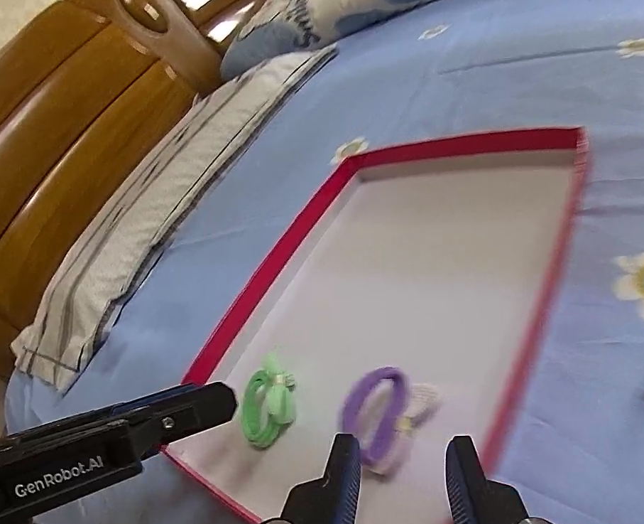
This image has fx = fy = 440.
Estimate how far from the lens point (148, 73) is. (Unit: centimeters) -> Approx. 99.1 centimeters.
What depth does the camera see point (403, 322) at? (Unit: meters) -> Approx. 0.245 meters.
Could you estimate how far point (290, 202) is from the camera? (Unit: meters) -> Approx. 0.447 meters.
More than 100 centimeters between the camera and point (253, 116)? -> Nope.
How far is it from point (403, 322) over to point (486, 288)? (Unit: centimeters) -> Approx. 5.1 centimeters.
